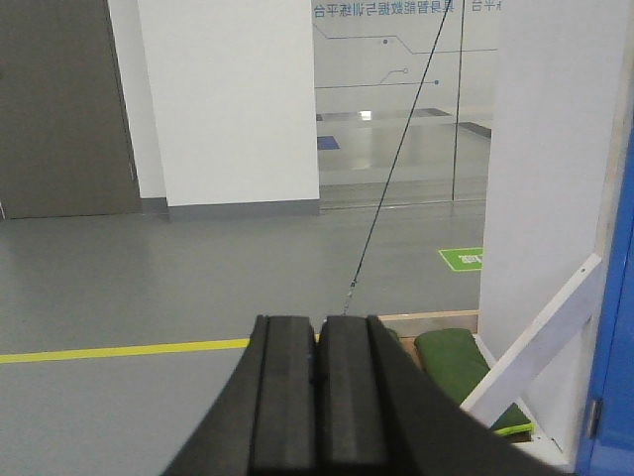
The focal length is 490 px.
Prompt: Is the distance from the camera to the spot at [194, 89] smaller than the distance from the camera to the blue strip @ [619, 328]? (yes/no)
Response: No

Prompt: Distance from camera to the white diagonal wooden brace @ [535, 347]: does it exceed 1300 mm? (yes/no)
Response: No

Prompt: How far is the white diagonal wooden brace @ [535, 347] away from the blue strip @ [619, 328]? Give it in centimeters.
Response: Around 16.5 cm

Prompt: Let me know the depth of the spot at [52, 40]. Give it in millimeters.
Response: Around 3026 mm

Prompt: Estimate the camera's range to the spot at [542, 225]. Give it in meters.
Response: Around 1.238 m

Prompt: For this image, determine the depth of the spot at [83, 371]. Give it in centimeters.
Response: Around 171.4 cm

